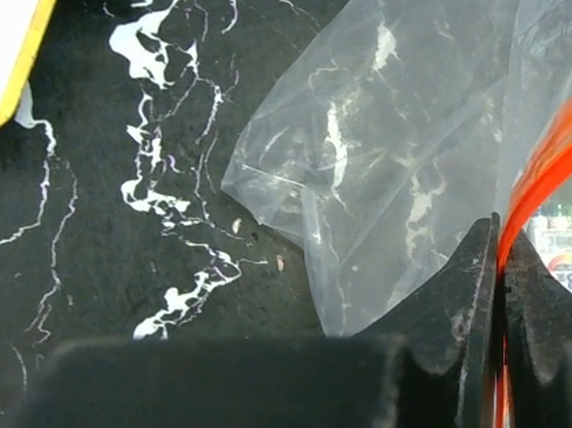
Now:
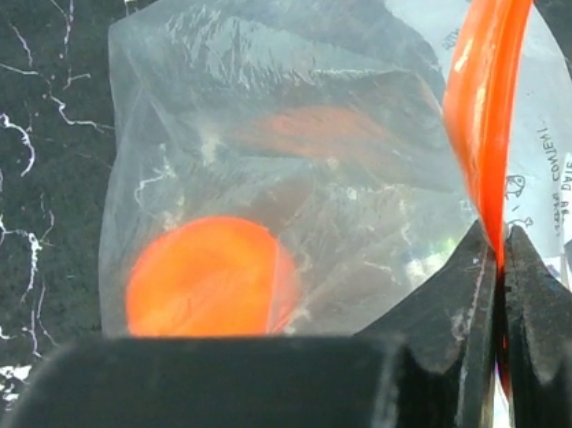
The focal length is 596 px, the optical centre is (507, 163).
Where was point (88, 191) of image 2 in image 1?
[272, 63]
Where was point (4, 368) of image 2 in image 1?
[169, 197]
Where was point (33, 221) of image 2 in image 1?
[221, 76]
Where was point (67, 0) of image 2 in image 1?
out of view
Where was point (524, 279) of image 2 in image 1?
on the gripper
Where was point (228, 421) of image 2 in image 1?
on the gripper
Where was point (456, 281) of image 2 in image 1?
on the gripper
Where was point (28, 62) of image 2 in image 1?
out of view
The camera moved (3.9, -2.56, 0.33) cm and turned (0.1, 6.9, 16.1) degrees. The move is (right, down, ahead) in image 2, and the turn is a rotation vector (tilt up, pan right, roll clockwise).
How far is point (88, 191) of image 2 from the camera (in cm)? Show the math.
In image 1: (272, 63)
Lens distortion: too large to triangulate
Depth by eye ~ 30.0 cm
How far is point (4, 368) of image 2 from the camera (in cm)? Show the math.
In image 1: (169, 197)
Lens distortion: too large to triangulate
Depth by eye ~ 26.6 cm
